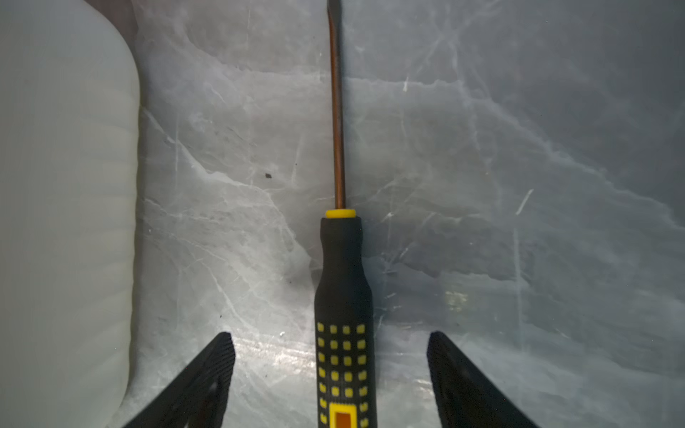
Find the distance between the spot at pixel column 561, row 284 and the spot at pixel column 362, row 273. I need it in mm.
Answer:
Approximately 86 mm.
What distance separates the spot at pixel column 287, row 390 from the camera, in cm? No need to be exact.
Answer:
Approximately 13 cm.
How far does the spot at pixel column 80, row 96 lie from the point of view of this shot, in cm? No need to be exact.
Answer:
Approximately 10 cm.
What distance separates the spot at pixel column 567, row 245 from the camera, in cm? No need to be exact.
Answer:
Approximately 10 cm.
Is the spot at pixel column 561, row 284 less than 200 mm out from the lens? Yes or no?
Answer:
Yes.
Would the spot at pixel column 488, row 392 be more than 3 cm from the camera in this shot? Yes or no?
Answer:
Yes.
